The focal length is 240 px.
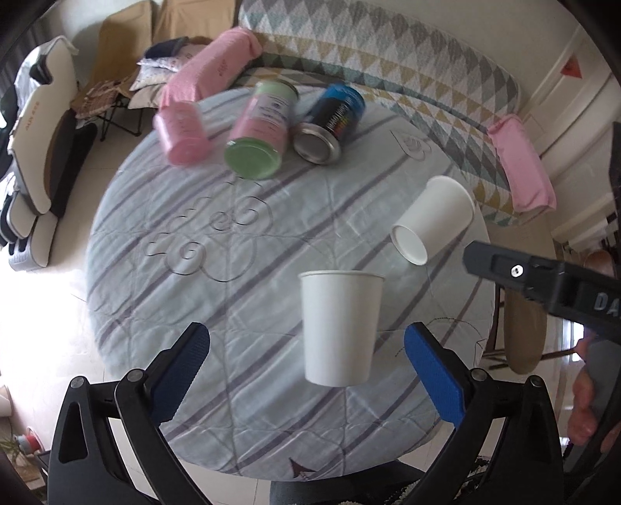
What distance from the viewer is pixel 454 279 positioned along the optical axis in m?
0.254

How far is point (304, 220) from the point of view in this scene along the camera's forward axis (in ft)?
0.847

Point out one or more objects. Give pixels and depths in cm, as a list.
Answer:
- patterned sofa (408, 78): 88.7 cm
- blue-black can (330, 124): 23.8 cm
- pink cup (183, 132): 22.6 cm
- striped cloth (241, 295): 22.3 cm
- pink-and-green canister (260, 132): 21.9 cm

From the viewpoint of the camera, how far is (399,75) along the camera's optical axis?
88.4 centimetres

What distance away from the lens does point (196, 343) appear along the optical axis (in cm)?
9.9

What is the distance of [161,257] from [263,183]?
0.143m

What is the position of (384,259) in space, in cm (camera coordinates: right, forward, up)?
(8.8, 25.3, -0.4)

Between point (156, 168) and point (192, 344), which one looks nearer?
point (192, 344)

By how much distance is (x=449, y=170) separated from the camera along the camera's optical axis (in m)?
0.315

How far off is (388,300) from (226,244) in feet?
0.588

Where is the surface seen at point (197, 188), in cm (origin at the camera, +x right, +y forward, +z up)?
(-12.8, 25.7, 8.0)

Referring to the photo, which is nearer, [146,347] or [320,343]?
[320,343]

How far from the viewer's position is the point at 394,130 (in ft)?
1.080

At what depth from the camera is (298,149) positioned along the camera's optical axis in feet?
0.899

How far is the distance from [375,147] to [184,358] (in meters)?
0.337

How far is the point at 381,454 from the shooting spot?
18.0 centimetres

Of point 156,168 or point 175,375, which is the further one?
point 156,168

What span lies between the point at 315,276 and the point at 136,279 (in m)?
0.198
